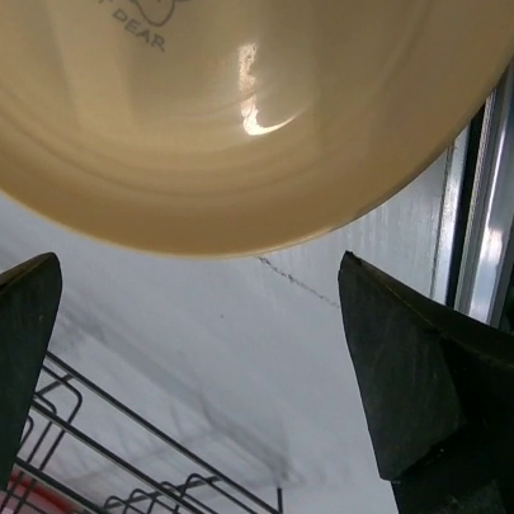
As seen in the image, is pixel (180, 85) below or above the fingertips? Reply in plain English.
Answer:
Pixel (180, 85) appears above the fingertips in the image.
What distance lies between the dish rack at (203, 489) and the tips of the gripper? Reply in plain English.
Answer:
The dish rack at (203, 489) sits 26.7 cm from the gripper's fingertips.
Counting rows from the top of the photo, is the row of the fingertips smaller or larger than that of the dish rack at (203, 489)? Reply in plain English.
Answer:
The row number is smaller for the fingertips.
